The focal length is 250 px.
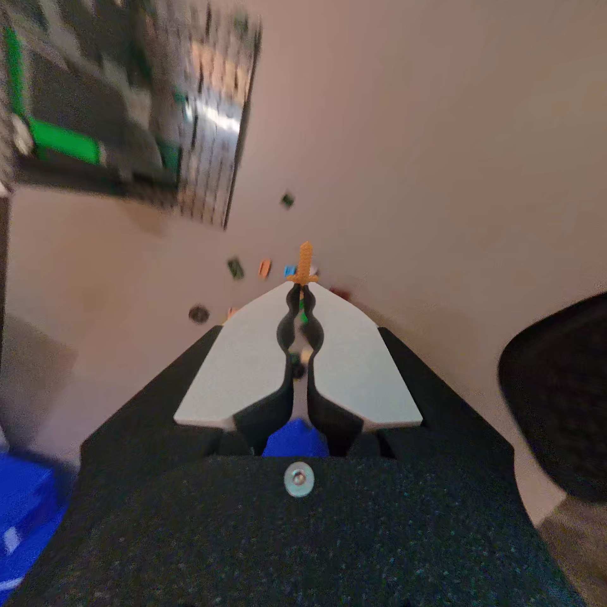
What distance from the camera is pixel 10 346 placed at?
254 mm

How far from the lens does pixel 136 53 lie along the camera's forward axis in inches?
6.64

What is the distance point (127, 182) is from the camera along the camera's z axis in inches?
7.65

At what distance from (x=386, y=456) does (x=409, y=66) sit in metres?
0.217

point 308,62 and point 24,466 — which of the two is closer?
point 308,62

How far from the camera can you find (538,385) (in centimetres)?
19.4

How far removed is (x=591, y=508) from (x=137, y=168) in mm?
1929

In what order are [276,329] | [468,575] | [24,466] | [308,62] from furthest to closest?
1. [24,466]
2. [308,62]
3. [276,329]
4. [468,575]

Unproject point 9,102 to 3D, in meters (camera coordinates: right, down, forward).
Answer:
(-0.137, -0.093, 0.119)

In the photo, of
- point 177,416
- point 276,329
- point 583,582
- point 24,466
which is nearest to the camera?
point 177,416

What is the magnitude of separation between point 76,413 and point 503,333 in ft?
1.366

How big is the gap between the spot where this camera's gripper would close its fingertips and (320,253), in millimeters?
67

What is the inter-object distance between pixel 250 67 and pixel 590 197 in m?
0.244

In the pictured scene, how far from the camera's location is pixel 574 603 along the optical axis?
0.039 metres

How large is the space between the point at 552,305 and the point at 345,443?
221 millimetres

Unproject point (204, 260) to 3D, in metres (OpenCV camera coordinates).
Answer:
(-0.082, -0.036, 0.212)

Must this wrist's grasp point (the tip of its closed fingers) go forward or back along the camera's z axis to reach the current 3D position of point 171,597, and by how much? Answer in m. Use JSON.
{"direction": "back", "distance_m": 0.108}

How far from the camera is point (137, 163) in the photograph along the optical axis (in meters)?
0.150

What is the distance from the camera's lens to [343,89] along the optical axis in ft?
0.552

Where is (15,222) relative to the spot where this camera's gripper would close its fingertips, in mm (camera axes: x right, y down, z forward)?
(-243, -60, 73)

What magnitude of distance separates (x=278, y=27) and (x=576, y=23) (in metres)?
0.175

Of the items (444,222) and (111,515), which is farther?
(444,222)

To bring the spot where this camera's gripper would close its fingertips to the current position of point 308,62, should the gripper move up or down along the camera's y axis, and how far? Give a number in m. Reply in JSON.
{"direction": "up", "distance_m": 0.148}

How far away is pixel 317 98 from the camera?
17.1 centimetres

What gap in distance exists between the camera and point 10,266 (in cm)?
22.9

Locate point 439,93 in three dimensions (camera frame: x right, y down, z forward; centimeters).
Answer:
(8.8, -13.5, 16.4)

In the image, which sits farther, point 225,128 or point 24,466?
point 24,466
